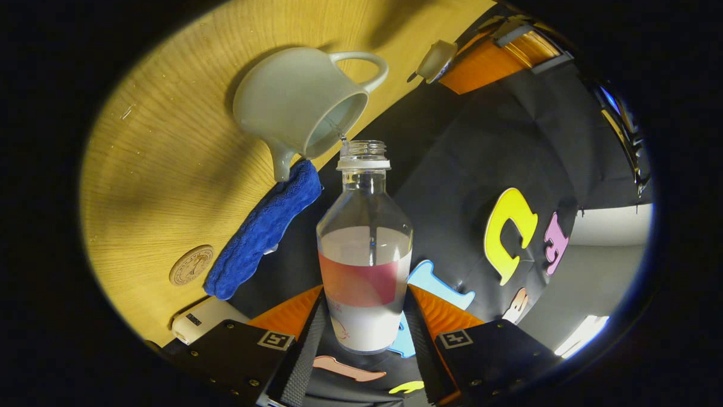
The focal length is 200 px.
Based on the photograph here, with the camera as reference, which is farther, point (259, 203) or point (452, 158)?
point (452, 158)

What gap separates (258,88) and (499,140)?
2.158 feet

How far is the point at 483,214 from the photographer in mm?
489

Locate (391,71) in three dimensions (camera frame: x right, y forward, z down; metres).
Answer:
(0.055, 0.273, -0.282)

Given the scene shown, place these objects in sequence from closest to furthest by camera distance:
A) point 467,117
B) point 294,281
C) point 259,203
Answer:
point 259,203, point 294,281, point 467,117

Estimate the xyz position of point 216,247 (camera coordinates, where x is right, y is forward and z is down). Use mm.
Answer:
(-229, 228, 77)

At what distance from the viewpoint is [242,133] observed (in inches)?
5.45

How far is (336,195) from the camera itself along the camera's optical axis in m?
0.439

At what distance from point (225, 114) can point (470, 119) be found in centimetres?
61.1

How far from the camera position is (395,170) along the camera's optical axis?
1.515ft

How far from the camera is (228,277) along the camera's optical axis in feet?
0.846

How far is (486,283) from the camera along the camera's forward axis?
1.561 ft

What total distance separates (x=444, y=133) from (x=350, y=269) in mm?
554

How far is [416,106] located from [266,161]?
1.576 ft

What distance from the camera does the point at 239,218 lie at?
0.833 feet

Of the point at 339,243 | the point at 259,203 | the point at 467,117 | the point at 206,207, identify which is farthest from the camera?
the point at 467,117

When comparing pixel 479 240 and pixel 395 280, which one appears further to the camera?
pixel 479 240

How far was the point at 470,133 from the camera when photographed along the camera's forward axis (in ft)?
1.582

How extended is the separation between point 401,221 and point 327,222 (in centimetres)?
4.2

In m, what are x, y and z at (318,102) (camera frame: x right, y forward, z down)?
(-0.022, 0.085, -0.060)

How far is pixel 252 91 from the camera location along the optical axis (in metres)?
0.081

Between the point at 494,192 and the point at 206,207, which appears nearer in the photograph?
the point at 206,207

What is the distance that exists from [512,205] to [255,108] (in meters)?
0.711
